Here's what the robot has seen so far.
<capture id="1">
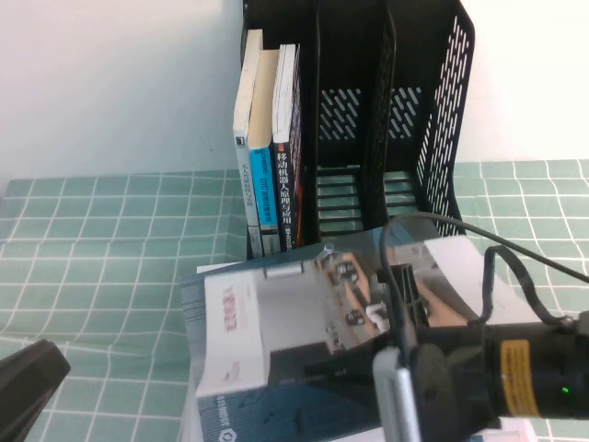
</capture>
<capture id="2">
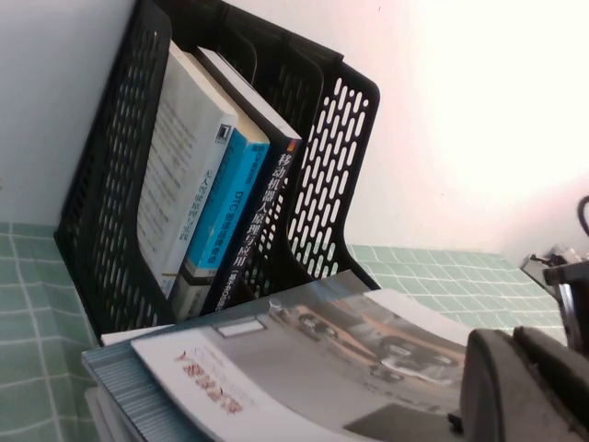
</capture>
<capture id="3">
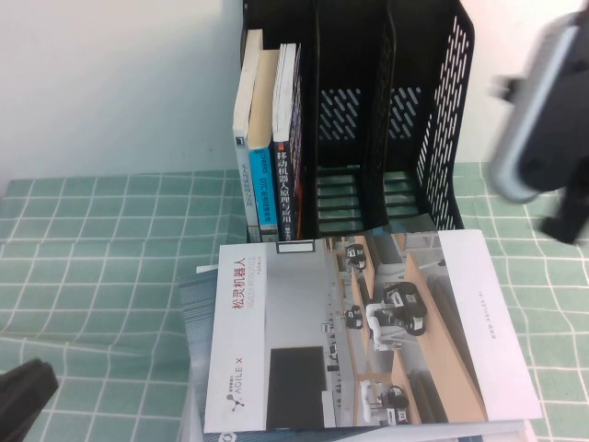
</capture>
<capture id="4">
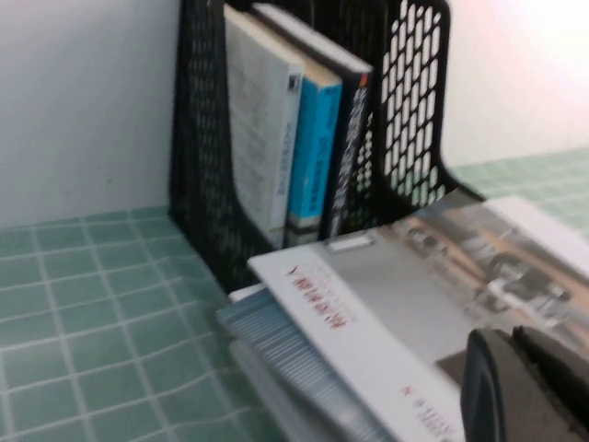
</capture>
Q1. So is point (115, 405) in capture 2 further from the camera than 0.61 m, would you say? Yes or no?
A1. No.

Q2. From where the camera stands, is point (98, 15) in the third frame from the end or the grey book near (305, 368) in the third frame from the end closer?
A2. The grey book near (305, 368) in the third frame from the end.

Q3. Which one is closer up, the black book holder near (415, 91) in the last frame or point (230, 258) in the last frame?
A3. Point (230, 258) in the last frame.

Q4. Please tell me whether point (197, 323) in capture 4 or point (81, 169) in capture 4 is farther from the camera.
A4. Point (81, 169) in capture 4.

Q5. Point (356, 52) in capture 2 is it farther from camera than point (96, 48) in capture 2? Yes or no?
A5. Yes.

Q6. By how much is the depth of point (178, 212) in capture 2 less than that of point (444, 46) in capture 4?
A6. 0.173 m.

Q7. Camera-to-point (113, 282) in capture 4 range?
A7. Around 0.529 m.

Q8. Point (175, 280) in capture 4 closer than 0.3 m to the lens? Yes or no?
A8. No.

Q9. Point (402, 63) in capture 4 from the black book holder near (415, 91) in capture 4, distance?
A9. Around 0.032 m.

